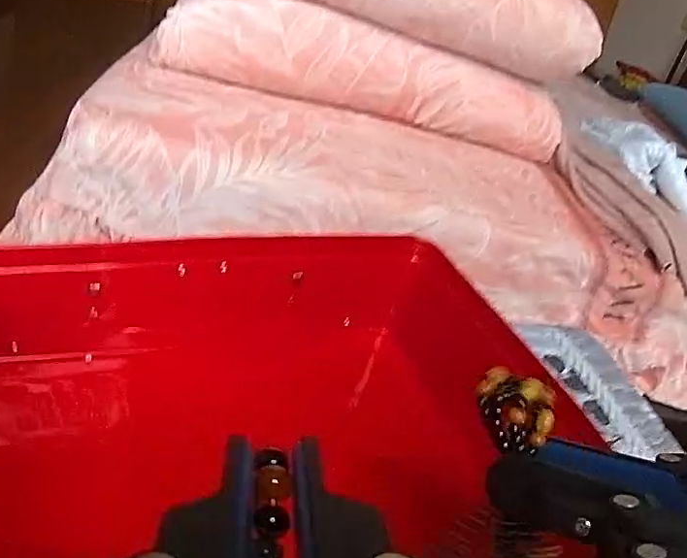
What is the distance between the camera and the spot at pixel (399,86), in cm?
roughly 81.4 centimetres
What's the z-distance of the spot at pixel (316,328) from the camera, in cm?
roughly 32.5 centimetres
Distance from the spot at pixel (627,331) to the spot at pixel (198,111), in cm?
roughly 65.7 centimetres
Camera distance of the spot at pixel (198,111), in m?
roughly 0.706 metres
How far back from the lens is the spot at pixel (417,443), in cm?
roughly 29.0 centimetres
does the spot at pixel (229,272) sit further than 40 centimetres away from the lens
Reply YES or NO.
NO
